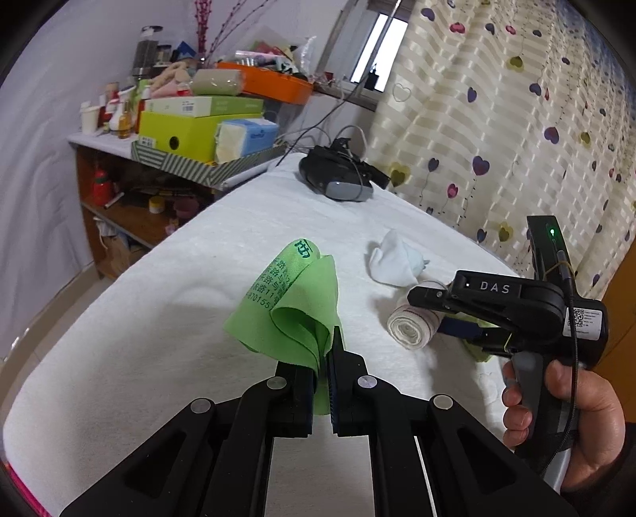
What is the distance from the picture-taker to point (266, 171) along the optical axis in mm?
482

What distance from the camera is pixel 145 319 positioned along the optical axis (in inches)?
5.82

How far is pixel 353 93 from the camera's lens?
0.634 metres

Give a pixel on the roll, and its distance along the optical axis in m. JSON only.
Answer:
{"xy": [409, 330], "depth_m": 0.207}

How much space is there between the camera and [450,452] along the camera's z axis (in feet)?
0.139

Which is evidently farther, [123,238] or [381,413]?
[123,238]

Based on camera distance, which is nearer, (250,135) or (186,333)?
(186,333)

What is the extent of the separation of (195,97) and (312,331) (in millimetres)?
418

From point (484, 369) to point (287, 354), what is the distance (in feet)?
0.887

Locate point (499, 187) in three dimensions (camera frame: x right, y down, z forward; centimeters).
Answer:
(57.2, -26.0, 58.2)

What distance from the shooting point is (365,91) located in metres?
0.629

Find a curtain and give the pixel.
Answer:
(516, 119)

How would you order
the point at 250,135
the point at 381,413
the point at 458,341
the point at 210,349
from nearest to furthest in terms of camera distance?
the point at 381,413
the point at 210,349
the point at 458,341
the point at 250,135

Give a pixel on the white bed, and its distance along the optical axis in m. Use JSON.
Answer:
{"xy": [159, 318], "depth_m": 0.154}

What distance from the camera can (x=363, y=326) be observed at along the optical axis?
221 millimetres

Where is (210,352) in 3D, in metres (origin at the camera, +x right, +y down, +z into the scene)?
(-0.074, 0.057, 0.153)

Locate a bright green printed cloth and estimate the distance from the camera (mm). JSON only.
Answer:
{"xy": [294, 306], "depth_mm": 87}

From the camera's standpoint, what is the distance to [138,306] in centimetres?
15.3

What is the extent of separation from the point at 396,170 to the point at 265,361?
65.1 centimetres

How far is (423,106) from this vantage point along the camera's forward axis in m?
0.518

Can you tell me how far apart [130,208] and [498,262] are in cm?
114.8
